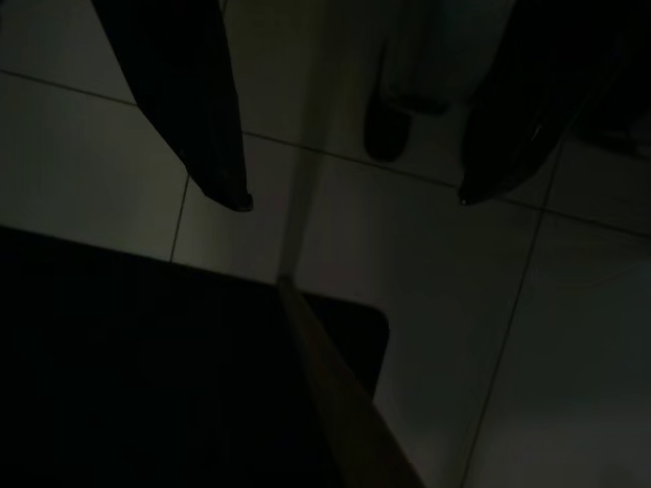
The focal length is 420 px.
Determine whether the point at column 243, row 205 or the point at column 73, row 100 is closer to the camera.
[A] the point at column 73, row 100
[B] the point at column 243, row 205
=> B
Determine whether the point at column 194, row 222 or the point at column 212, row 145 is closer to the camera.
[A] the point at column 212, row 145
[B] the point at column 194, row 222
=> A
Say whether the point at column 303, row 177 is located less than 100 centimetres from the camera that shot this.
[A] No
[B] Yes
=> B
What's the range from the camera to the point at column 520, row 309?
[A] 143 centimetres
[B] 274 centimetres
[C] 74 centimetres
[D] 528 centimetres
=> C
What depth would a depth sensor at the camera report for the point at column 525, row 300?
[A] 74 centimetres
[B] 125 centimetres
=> A
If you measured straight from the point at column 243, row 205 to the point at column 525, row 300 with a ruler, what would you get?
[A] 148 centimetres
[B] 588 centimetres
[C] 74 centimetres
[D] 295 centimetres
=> C
